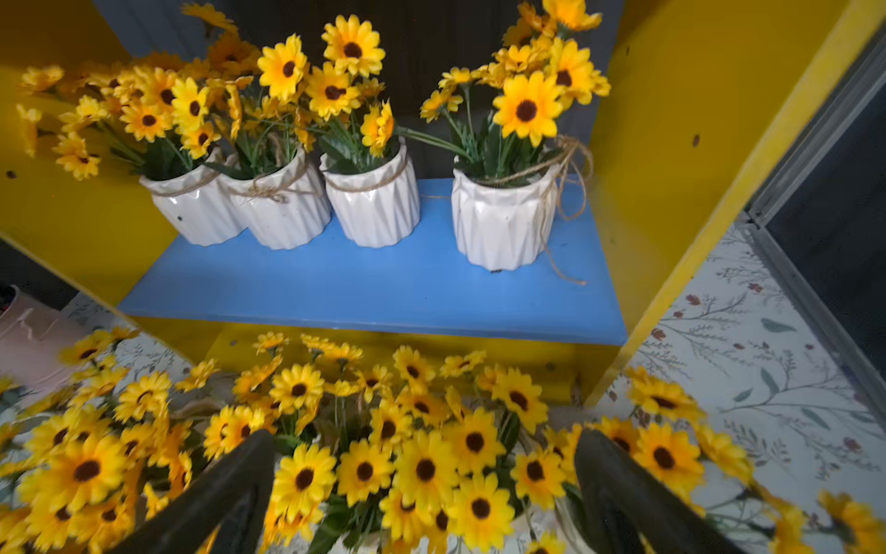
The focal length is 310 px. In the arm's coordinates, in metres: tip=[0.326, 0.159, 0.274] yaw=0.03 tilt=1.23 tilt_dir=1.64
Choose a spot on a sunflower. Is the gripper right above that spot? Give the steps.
Sunflower: pixel (481, 510)
Where the gripper would land: (458, 520)
Offset right in the image ≈ 0.014 m
Offset up in the image ≈ 0.005 m
Image right, in the arm's axes = (cos(yaw), sin(yaw)) = (cos(0.03), sin(0.03)) = (1.000, 0.030)
Image up, in the arm's axes = (-sin(yaw), cos(yaw)) = (-0.030, 1.000)
Move = offset right · image right + offset up · image up = 0.014 · (1.000, 0.030) + 0.005 · (-0.030, 1.000) = (0.014, 0.005) m
New position = tip + move = (0.326, 0.159) + (0.014, 0.005) = (0.340, 0.164) m
Length of the move = √(0.014² + 0.005²) = 0.015 m
Lined up (within 0.02 m)? 0.015 < 0.02, so yes
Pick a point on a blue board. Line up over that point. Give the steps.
Blue board: pixel (407, 287)
Where the gripper would land: (458, 520)
Offset right in the image ≈ -0.037 m
Offset up in the image ≈ 0.165 m
Image right, in the arm's axes = (cos(yaw), sin(yaw)) = (cos(0.03), sin(0.03)) = (1.000, 0.030)
Image up, in the arm's axes = (-sin(yaw), cos(yaw)) = (-0.030, 1.000)
Move = offset right · image right + offset up · image up = -0.037 · (1.000, 0.030) + 0.165 · (-0.030, 1.000) = (-0.042, 0.164) m
New position = tip + move = (0.326, 0.159) + (-0.042, 0.164) = (0.284, 0.323) m
Length of the move = √((-0.042)² + 0.164²) = 0.169 m
Lined up before the move (within 0.02 m)? 0.169 ≥ 0.02, so no
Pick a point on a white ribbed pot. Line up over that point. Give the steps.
White ribbed pot: pixel (380, 212)
Where the gripper would land: (458, 520)
Offset right in the image ≈ -0.059 m
Offset up in the image ≈ 0.215 m
Image right, in the arm's axes = (cos(yaw), sin(yaw)) = (cos(0.03), sin(0.03)) = (1.000, 0.030)
Image up, in the arm's axes = (-sin(yaw), cos(yaw)) = (-0.030, 1.000)
Move = offset right · image right + offset up · image up = -0.059 · (1.000, 0.030) + 0.215 · (-0.030, 1.000) = (-0.065, 0.213) m
New position = tip + move = (0.326, 0.159) + (-0.065, 0.213) = (0.261, 0.372) m
Length of the move = √((-0.065)² + 0.213²) = 0.223 m
Lined up before the move (within 0.02 m)? 0.223 ≥ 0.02, so no
